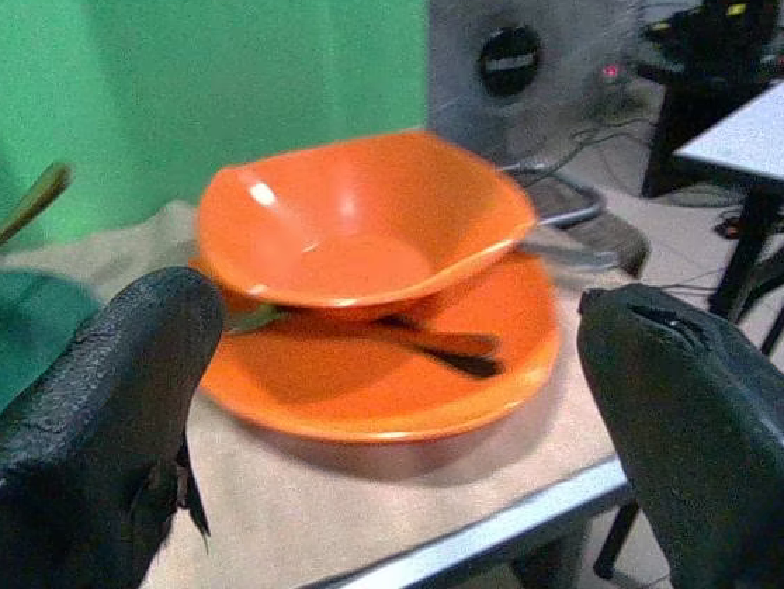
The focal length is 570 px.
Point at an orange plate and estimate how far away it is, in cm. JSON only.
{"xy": [353, 224], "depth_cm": 37.7}
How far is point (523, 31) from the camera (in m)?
0.751
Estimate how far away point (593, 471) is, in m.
0.231
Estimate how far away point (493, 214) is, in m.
0.310
